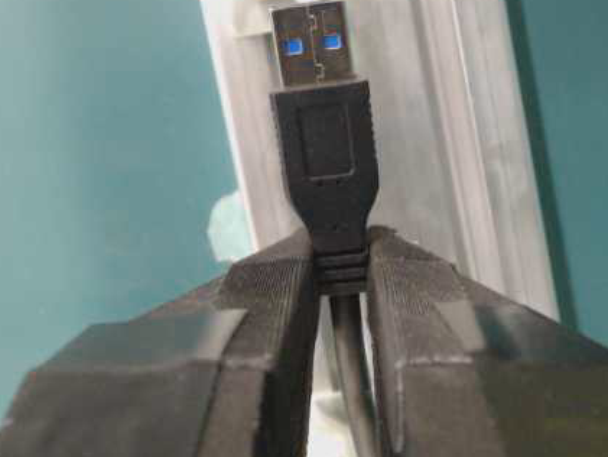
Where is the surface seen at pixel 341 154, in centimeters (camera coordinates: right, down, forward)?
(0.6, -1.2, 15.0)

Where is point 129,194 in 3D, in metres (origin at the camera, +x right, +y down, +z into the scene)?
(-0.040, -0.008, 0.215)

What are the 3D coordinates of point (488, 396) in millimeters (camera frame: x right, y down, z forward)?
(15, 14, 78)

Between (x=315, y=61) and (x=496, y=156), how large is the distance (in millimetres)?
58

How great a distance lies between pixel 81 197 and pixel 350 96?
3.57 inches

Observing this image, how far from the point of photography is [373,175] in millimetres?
152

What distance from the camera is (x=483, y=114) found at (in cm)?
19.2

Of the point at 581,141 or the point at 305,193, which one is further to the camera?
the point at 581,141

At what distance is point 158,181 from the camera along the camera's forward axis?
0.215m

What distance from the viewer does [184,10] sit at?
0.691 feet

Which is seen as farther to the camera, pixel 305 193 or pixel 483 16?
pixel 483 16

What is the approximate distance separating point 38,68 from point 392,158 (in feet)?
0.271

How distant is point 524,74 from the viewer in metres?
0.212

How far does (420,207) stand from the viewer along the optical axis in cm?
19.5

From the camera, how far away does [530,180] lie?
7.58 inches

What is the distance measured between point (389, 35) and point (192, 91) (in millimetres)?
48

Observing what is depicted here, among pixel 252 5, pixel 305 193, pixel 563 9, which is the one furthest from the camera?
pixel 563 9

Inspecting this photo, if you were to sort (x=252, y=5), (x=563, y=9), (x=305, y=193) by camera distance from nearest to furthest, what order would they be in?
(x=305, y=193), (x=252, y=5), (x=563, y=9)

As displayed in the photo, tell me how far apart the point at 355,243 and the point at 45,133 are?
92 mm

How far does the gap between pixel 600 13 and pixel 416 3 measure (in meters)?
0.048

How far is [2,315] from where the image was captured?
0.219m

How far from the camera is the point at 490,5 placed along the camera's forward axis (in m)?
0.190

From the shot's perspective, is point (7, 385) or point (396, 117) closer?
point (396, 117)
